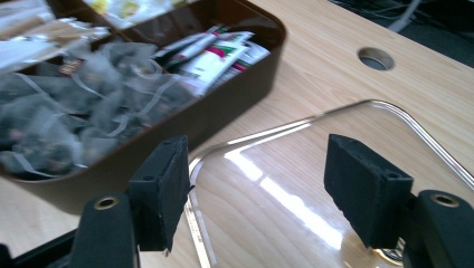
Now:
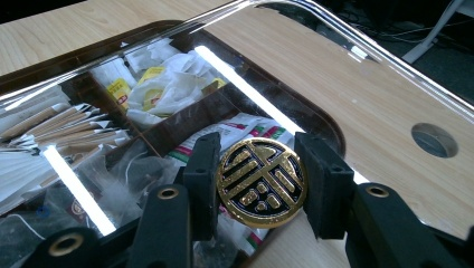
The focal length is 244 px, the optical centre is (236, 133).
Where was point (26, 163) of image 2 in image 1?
[19, 45]
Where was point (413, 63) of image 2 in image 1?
hidden
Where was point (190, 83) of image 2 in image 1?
[162, 1]
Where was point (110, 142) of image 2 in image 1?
[91, 34]
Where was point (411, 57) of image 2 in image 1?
hidden
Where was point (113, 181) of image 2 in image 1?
[95, 56]
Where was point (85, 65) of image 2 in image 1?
out of view
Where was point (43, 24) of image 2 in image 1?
out of view
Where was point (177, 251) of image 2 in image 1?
on the gripper
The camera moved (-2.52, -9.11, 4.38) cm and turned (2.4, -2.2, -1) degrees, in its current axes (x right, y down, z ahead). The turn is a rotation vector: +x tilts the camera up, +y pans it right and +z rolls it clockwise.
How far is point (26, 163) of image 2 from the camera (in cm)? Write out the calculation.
In image 1: (19, 45)
Lens distortion: small
Corrected for the turn = (19, 45) rotated by (-2.4, 2.2, 1) degrees = (39, 55)
Disparity in y = 55 - 163 = -108 px
Pixels from centre = 55 - 133 = -78 px
Depth = (focal length * move down - pixels from centre * move ahead) / disparity = (244 * (-9.11) - (-78) * 4.38) / (-108) = (-2222.84 - (-341.64)) / (-108) = -1881.2 / (-108) = 17.4 cm
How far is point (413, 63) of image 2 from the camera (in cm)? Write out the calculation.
In image 1: hidden, so can't triangulate
Estimated depth: about 141.8 cm
